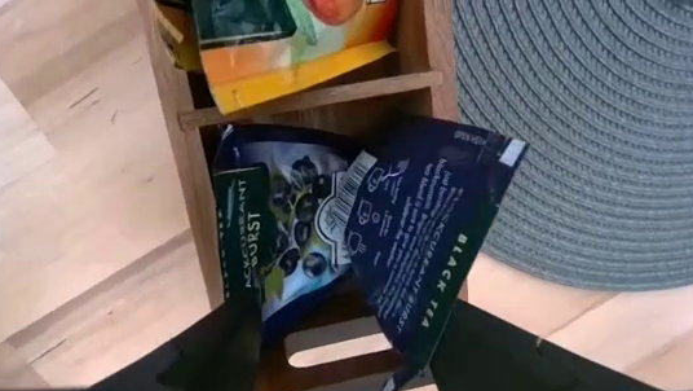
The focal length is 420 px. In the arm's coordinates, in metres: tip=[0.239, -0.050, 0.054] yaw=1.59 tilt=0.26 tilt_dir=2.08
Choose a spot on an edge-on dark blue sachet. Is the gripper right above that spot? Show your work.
Edge-on dark blue sachet: at (422, 192)
Spot straight below the gripper: (334, 297)
Gap right in the picture ≈ 0.010 m
Gap up in the picture ≈ 0.032 m
Picture right, in the arm's axes = (cos(yaw), sin(yaw)) = (cos(1.59), sin(1.59)) = (-0.019, 1.000)
Picture up, in the arm's axes = (-sin(yaw), cos(yaw)) = (-1.000, -0.019)
Move = gap right × picture right + gap up × picture up = 0.010 × (-0.019, 1.000) + 0.032 × (-1.000, -0.019) = (-0.032, 0.009) m
New position = tip + move = (0.239, -0.050) + (-0.032, 0.009) = (0.207, -0.041) m
Distance to move = √((-0.032)² + 0.009²) = 0.033 m
Lined up (within 0.02 m)? 0.033 ≥ 0.02, so no
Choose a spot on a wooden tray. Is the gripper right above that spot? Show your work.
Wooden tray: at (404, 83)
Spot straight below the gripper: (334, 297)
Gap right in the picture ≈ 0.017 m
Gap up in the picture ≈ 0.057 m
Picture right, in the arm's axes = (cos(yaw), sin(yaw)) = (cos(1.59), sin(1.59)) = (-0.019, 1.000)
Picture up, in the arm's axes = (-sin(yaw), cos(yaw)) = (-1.000, -0.019)
Move = gap right × picture right + gap up × picture up = 0.017 × (-0.019, 1.000) + 0.057 × (-1.000, -0.019) = (-0.057, 0.016) m
New position = tip + move = (0.239, -0.050) + (-0.057, 0.016) = (0.182, -0.034) m
Distance to move = √((-0.057)² + 0.016²) = 0.059 m
Lined up (within 0.02 m)? 0.059 ≥ 0.02, so no
